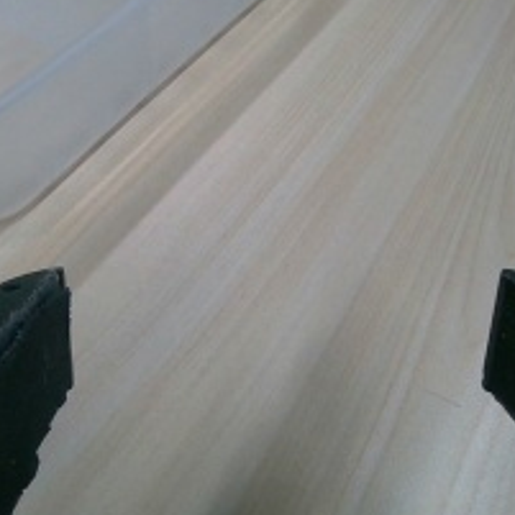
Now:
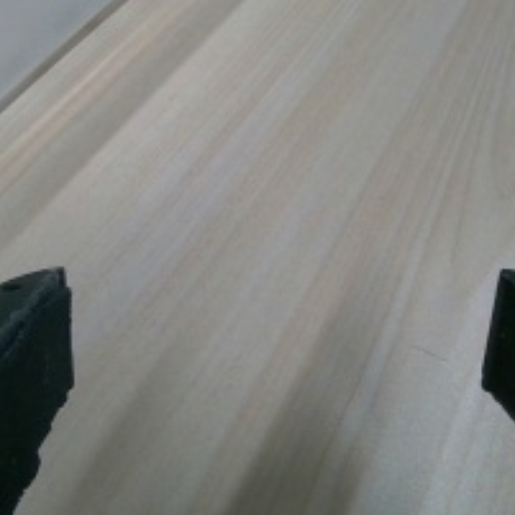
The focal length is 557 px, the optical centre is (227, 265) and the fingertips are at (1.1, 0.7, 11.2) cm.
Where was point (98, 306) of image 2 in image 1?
[146, 350]
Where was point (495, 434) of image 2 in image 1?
[503, 472]
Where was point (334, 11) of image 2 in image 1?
[355, 88]
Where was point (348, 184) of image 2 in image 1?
[367, 244]
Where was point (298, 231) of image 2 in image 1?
[322, 287]
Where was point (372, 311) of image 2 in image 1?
[389, 359]
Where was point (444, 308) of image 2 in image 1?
[456, 358]
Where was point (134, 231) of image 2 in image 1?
[177, 286]
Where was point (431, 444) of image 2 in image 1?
[443, 480]
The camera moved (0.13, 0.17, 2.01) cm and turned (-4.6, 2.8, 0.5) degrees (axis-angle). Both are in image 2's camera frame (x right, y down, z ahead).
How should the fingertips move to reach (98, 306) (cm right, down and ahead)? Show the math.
Match in image 1: (146, 350)
Lens distortion: small
Without the rotation = (146, 350) rotated by (4.6, -2.8, -0.5) degrees = (119, 306)
Shift in x = 119 - 98 = 21 px
Pixels from centre = 119 - 227 = -108 px
Depth = (focal length × move right - pixels from centre × move ahead) / shift = (557 × 0.13 - (-108) × 2.01) / 21 = (72.41 - (-217.08)) / 21 = 289.49 / 21 = 13.8 cm
Right of the camera = (x - centre x) × depth / focal length = (98 - 227) × 13.8 / 557 = -3.2 cm
Down from the camera = (y - centre y) × depth / focal length = (306 - 265) × 13.8 / 557 = 1.0 cm
Offset = (right, down, depth) - fingertips = (-3.2, 1.0, 13.8) - (1.1, 0.7, 11.2) = (-4.3, 0.3, 2.6) cm
Is that point where the fingertips would close? no
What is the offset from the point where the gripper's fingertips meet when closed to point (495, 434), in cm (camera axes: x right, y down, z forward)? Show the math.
Match in image 1: (503, 472)
Lens distortion: small
Without the rotation = (503, 472) rotated by (4.6, -2.8, -0.5) degrees = (465, 416)
Shift in x = 465 - 495 = -30 px
Pixels from centre = 465 - 227 = 238 px
Depth = (focal length × move right - pixels from centre × move ahead) / shift = (557 × 0.13 - 238 × 2.01) / (-30) = (72.41 - 478.38) / (-30) = -405.97 / (-30) = 13.5 cm
Right of the camera = (x - centre x) × depth / focal length = (495 - 227) × 13.5 / 557 = 6.5 cm
Down from the camera = (y - centre y) × depth / focal length = (434 - 265) × 13.5 / 557 = 4.1 cm
Offset = (right, down, depth) - fingertips = (6.5, 4.1, 13.5) - (1.1, 0.7, 11.2) = (5.4, 3.4, 2.3) cm
Is that point where the fingertips would close? no
